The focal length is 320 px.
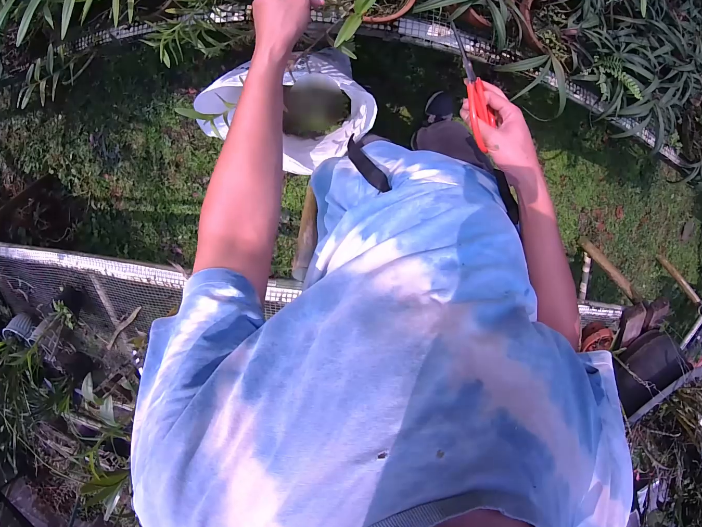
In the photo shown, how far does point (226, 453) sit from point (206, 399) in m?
0.040

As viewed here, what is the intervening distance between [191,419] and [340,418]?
95mm

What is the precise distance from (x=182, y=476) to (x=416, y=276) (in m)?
0.240

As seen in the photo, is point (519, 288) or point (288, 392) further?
point (519, 288)

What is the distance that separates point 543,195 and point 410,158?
201mm

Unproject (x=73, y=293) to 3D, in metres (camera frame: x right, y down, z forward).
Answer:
(-0.856, 0.100, 0.715)

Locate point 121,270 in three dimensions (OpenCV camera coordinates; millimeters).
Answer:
(-609, 22, 693)

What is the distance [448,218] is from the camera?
32.5cm

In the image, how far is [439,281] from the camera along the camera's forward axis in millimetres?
275

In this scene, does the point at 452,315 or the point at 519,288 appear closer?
the point at 452,315

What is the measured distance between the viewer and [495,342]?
0.214 meters

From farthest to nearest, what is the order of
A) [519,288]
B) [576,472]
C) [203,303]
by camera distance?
[519,288], [203,303], [576,472]

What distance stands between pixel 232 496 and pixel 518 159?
444mm

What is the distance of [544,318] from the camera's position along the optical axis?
36.1 cm

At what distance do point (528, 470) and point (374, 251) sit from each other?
0.768ft

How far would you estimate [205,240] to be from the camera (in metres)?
0.310

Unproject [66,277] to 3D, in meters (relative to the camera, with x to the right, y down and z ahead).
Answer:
(-0.875, 0.047, 0.699)

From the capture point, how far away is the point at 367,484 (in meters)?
0.139

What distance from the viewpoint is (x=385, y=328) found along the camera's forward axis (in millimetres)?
223

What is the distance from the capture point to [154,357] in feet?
0.831

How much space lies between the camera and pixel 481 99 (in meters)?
0.367

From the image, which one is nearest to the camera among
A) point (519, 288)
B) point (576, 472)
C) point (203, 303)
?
point (576, 472)
